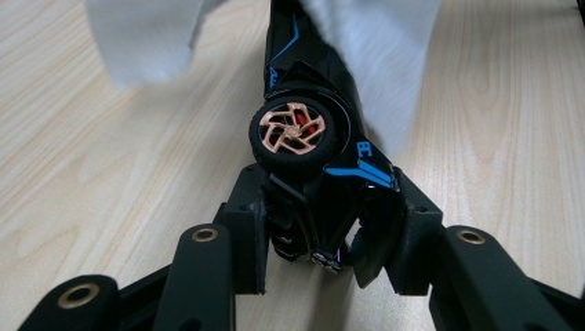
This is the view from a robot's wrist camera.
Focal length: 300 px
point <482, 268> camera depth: 6 centimeters
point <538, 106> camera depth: 17 centimeters
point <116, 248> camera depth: 12 centimeters
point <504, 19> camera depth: 22 centimeters
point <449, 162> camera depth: 15 centimeters
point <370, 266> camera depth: 8 centimeters
